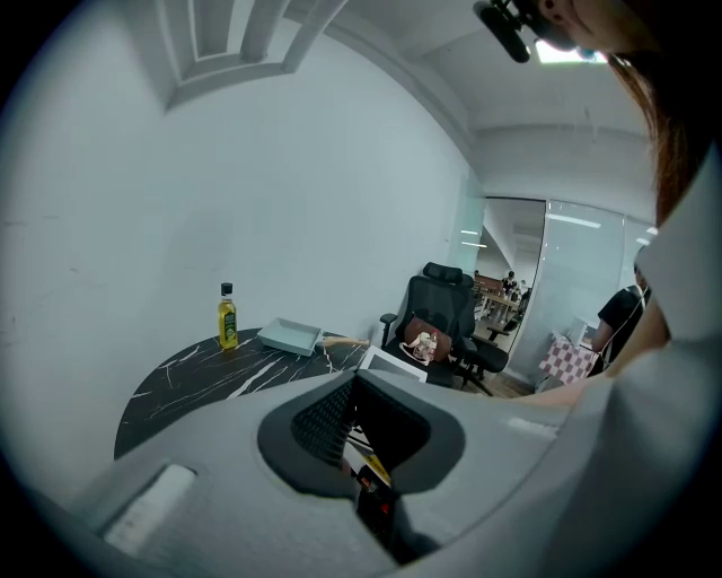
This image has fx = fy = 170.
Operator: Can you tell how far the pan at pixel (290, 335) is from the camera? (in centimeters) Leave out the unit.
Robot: 62.6
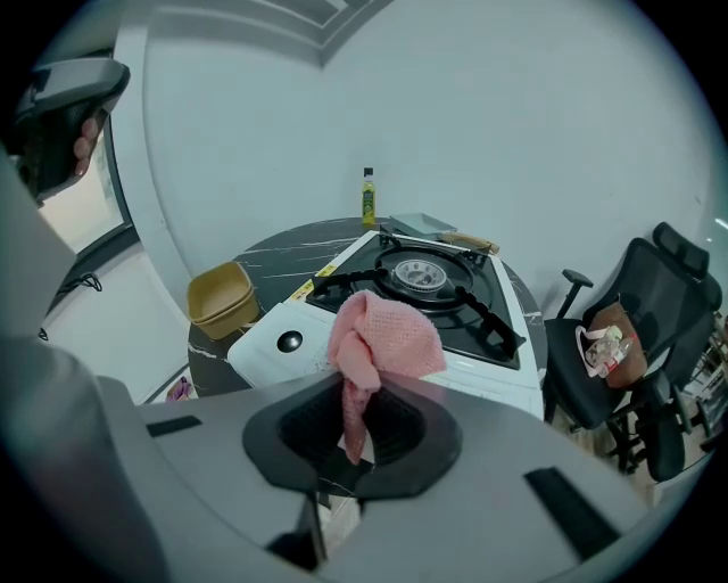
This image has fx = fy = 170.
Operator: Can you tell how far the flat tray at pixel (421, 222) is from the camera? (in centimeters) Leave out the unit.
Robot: 64.7
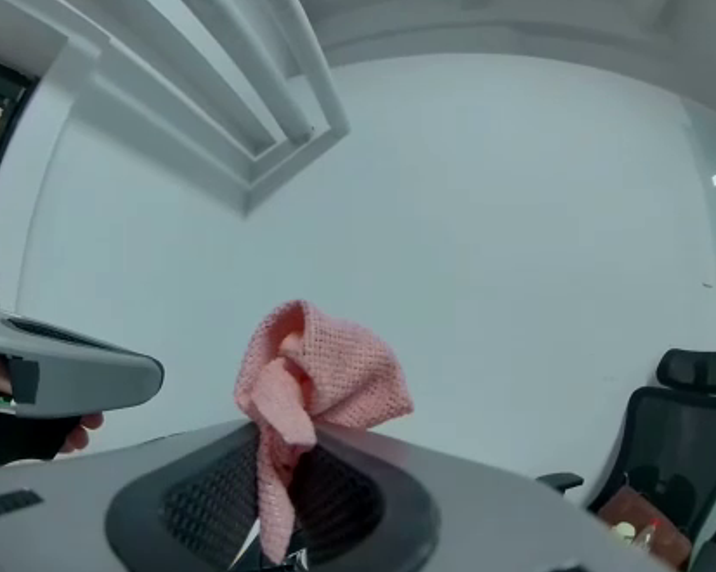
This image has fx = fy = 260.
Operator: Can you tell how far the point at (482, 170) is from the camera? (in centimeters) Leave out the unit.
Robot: 106.0
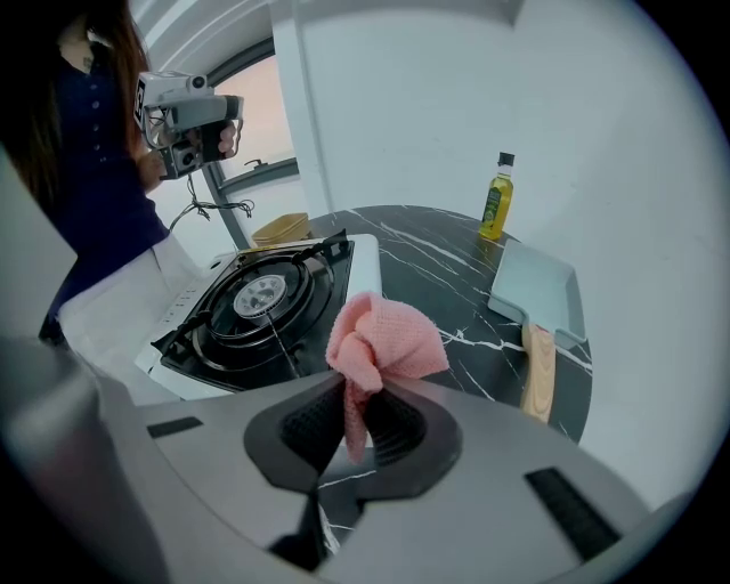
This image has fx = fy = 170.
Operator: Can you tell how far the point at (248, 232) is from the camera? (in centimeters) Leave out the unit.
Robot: 129.9
